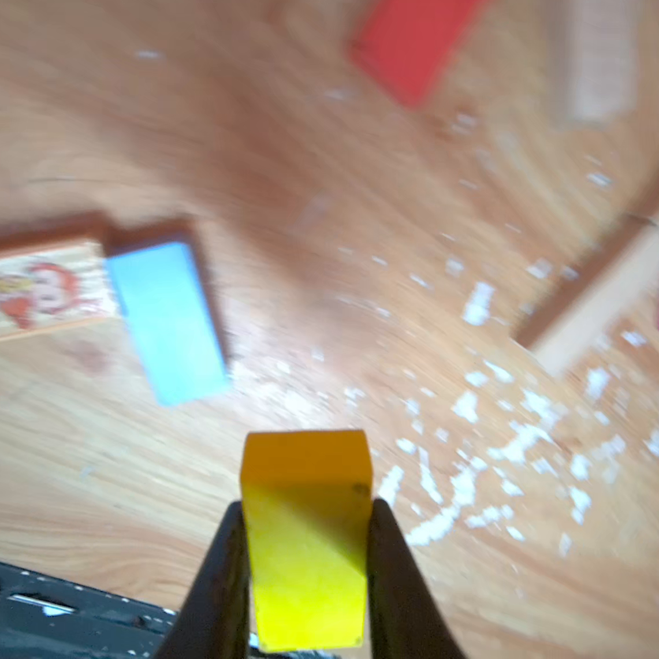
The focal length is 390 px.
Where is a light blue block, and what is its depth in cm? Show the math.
Pixel: (168, 319)
Edge pixels: (145, 245), (193, 400)
Size in the image = √((193 − 145)² + (400 − 245)²) = 162 px
Actual size ≈ 6.1 cm
Distance = focal length × actual size / size in the image = 390 × 6.1 / 162 = 14.7 cm
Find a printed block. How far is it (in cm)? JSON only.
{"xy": [15, 293], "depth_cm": 13.4}
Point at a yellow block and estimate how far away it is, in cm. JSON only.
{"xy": [306, 565], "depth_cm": 9.0}
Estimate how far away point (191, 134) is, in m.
0.140
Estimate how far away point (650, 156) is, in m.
0.179
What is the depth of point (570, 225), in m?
0.184
